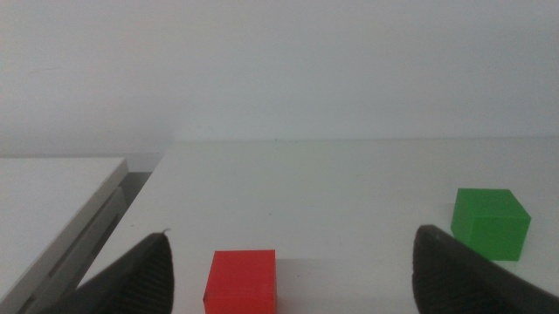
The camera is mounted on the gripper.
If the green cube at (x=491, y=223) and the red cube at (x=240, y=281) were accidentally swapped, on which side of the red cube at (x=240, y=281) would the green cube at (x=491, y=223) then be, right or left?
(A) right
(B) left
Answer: B
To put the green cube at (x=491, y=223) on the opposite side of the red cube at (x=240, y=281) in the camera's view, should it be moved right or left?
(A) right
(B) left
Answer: B
